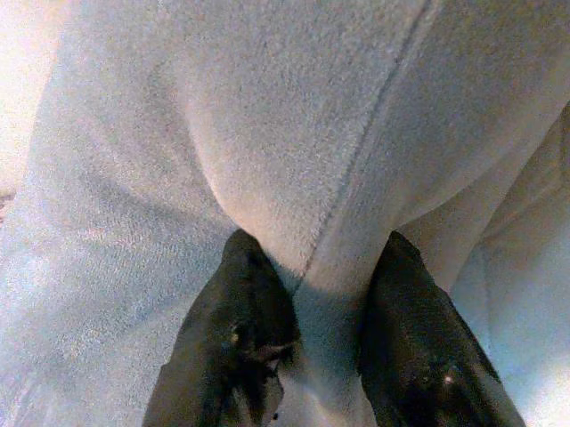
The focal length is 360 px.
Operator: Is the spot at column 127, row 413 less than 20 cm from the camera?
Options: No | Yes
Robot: Yes
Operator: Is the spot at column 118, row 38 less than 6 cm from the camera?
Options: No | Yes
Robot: No
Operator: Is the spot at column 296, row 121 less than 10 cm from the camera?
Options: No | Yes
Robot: Yes
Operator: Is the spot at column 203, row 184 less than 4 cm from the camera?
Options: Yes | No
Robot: No
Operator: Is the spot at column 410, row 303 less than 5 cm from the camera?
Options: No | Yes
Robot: No
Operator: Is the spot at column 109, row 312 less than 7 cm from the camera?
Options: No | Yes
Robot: No
